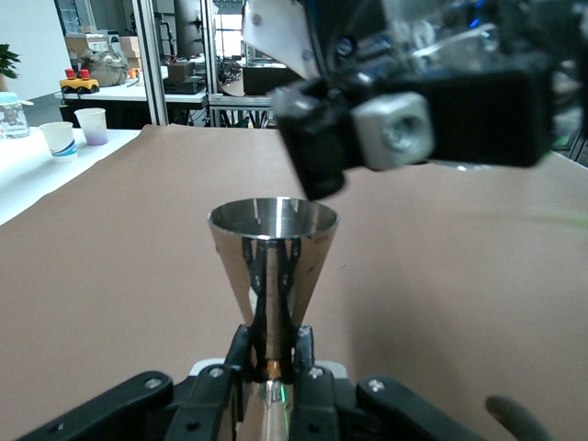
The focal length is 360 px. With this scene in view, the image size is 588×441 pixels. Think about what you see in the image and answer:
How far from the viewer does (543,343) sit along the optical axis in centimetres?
37.9

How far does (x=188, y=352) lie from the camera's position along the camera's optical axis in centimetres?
35.8

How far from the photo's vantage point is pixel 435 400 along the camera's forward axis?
0.318m

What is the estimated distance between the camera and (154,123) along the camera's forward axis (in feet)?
3.602

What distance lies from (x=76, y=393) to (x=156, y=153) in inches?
27.09

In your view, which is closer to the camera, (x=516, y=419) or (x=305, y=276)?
(x=305, y=276)

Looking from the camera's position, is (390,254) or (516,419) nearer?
(516,419)

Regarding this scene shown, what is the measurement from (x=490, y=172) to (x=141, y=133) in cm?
94.7

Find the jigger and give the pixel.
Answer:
[274,249]

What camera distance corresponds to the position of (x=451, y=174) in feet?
2.700

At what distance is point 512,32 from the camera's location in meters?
0.134

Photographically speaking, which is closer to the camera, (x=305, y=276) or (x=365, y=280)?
(x=305, y=276)

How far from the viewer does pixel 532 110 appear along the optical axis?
0.386ft

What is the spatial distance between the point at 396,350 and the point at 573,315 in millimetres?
231

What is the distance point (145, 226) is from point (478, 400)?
510mm

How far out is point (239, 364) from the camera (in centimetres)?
12.9

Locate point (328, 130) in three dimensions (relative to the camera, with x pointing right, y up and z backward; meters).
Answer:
(0.013, 0.038, -0.146)

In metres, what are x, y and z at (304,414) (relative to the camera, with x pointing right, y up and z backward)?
(0.002, -0.049, -0.091)
